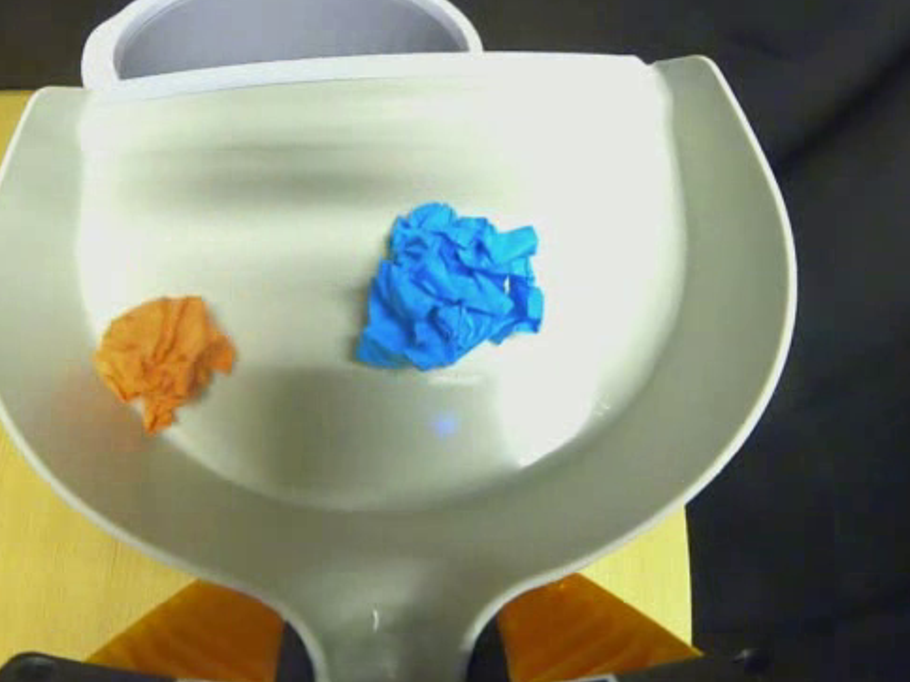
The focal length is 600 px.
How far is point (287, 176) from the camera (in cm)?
17.5
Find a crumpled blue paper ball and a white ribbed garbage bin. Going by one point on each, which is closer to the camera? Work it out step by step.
Crumpled blue paper ball: pixel (451, 285), depth ≈ 16.2 cm
White ribbed garbage bin: pixel (277, 23), depth ≈ 38.4 cm
Depths: 16.2 < 38.4
Closer to the camera: crumpled blue paper ball
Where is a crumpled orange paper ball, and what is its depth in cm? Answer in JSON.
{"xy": [162, 355], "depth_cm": 16.5}
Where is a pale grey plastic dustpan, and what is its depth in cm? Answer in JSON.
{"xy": [684, 330], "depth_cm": 15.1}
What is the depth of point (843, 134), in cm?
49.9
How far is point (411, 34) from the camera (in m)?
0.369
